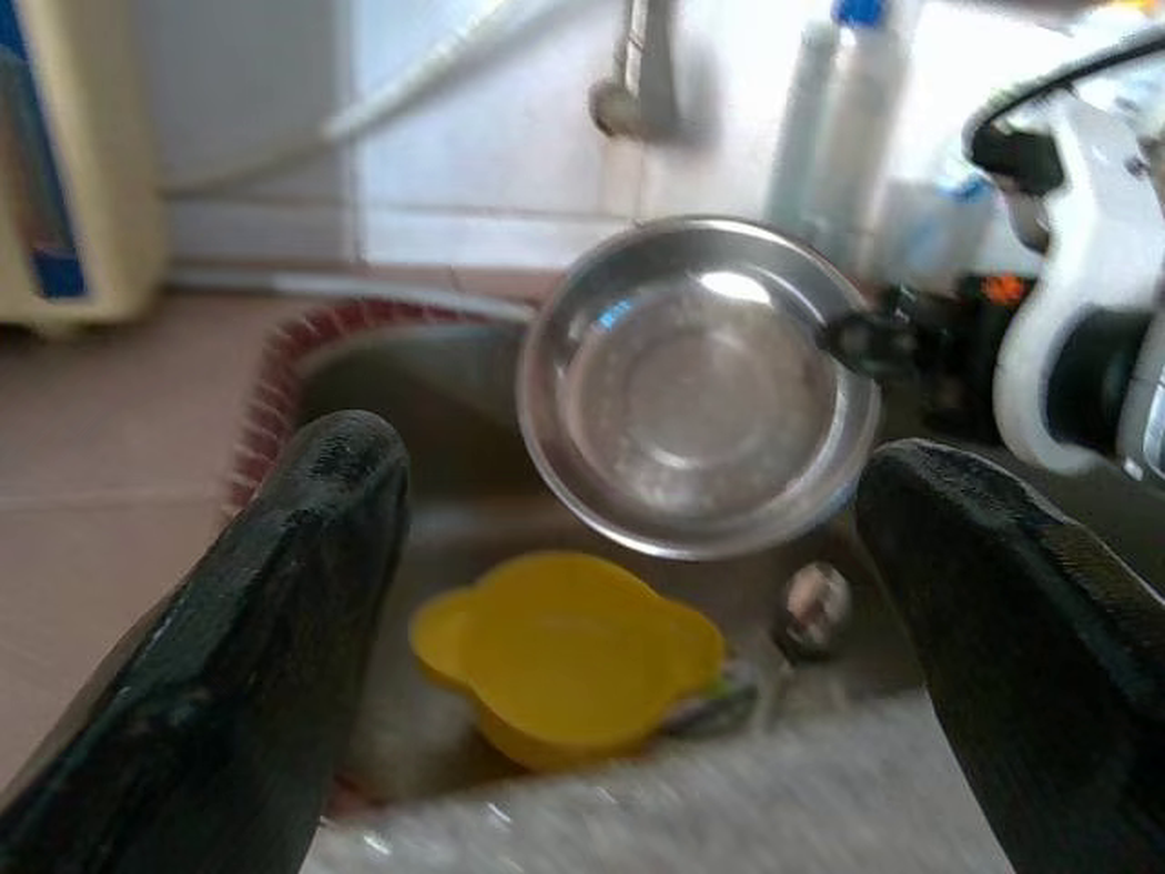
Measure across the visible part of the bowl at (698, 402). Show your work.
Real size: about 15.3 cm
Edges: (666, 221), (726, 557)
Apparent size = sqrt((726 - 666)^2 + (557 - 221)^2) = 341 px
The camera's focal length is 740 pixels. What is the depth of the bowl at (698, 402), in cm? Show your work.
Distance = focal length * real size / apparent size = 740 * 15.3 / 341 = 33.2 cm
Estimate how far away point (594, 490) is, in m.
0.330
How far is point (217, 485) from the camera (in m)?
0.251
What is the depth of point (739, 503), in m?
0.326
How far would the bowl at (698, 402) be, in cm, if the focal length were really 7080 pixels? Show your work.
Distance = focal length * real size / apparent size = 7080 * 15.3 / 341 = 317.7 cm
